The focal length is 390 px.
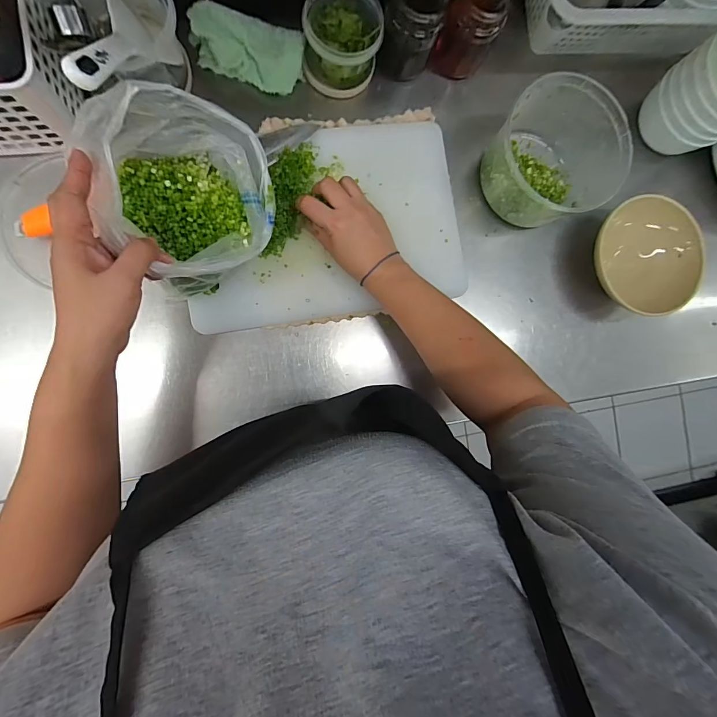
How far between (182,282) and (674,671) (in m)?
0.407

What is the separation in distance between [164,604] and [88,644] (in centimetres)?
3.0

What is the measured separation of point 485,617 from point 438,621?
20mm

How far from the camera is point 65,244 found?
263 millimetres

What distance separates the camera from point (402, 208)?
1.514 ft

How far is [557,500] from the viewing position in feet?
0.733

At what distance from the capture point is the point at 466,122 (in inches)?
21.34

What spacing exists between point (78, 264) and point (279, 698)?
0.277 meters

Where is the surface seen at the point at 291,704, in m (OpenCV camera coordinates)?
(-0.026, 0.132, 0.148)

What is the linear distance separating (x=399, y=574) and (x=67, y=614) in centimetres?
14.7

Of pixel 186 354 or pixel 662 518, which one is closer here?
pixel 662 518

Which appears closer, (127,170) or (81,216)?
(81,216)

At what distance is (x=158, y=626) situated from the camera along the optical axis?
16.7 cm

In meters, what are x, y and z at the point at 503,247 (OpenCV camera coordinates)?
(0.184, -0.141, 0.492)

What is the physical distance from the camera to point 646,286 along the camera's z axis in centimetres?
49.9

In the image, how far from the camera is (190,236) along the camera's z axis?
0.373 m

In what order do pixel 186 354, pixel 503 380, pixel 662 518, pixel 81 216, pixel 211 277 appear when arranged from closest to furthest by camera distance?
1. pixel 662 518
2. pixel 81 216
3. pixel 503 380
4. pixel 211 277
5. pixel 186 354

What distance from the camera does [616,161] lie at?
446mm

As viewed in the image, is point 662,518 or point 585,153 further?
point 585,153

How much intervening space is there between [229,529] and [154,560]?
36mm

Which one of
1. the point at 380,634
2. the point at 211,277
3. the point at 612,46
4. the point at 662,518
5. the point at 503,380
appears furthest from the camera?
the point at 612,46

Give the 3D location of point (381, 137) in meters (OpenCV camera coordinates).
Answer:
(0.028, -0.262, 0.458)

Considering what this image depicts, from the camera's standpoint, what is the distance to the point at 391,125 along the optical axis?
46.7 centimetres
